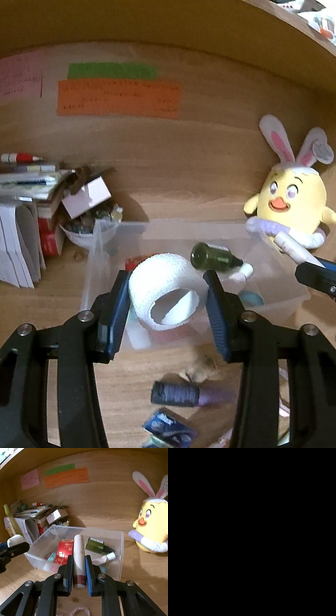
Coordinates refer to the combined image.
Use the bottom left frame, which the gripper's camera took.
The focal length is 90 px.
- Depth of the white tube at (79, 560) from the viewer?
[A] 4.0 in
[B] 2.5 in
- [A]
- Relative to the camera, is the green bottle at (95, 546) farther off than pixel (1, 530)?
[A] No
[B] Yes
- [A]
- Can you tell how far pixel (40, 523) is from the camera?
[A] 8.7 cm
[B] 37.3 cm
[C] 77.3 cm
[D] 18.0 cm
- [B]
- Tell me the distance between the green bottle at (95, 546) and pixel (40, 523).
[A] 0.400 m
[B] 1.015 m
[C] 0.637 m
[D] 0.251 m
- [D]
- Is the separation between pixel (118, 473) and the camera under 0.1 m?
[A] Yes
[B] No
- [B]
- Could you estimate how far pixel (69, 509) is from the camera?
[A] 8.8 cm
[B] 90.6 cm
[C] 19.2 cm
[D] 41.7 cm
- [D]
